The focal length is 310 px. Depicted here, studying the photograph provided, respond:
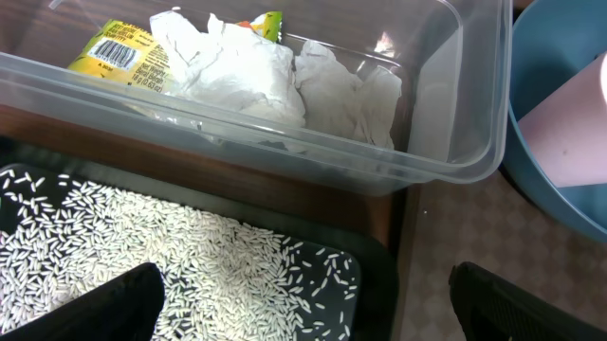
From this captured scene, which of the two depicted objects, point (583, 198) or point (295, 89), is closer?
point (295, 89)

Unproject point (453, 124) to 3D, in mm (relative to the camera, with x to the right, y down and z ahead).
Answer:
(79, -25, 163)

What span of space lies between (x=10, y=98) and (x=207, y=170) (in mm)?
125

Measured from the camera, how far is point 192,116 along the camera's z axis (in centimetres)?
12.4

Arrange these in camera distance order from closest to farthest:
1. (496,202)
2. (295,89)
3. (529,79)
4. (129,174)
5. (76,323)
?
(76,323)
(129,174)
(295,89)
(496,202)
(529,79)

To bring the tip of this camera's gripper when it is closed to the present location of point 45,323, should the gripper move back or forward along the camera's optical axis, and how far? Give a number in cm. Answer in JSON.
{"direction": "back", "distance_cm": 3.7}

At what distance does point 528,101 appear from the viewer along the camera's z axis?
9.80 inches

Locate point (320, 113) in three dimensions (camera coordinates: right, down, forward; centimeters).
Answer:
(0.9, -3.8, 20.1)

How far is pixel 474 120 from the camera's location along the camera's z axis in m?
0.145

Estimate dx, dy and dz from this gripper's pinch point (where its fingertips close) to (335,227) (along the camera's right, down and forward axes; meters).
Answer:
(0.018, 0.000, 0.087)

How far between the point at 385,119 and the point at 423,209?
0.256ft

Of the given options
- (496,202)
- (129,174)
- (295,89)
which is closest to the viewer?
(129,174)

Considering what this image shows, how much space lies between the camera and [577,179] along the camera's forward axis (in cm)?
19.4

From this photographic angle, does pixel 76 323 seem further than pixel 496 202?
No

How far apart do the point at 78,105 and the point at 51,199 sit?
6.9 cm

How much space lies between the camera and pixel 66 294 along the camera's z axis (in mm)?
182

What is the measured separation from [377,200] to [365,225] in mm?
20

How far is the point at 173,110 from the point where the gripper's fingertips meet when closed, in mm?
83

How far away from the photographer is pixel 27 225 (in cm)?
19.0

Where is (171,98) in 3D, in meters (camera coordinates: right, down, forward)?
(-0.054, -0.029, 0.124)

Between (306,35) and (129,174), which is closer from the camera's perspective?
(129,174)

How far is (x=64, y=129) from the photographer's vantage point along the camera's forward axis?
21.2cm

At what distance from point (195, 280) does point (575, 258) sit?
0.262 metres

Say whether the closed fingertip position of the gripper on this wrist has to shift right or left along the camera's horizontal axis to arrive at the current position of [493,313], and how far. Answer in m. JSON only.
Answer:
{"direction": "right", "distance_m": 0.048}

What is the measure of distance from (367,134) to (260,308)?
124mm

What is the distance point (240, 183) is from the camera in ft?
0.697

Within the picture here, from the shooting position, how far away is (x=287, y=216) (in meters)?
0.182
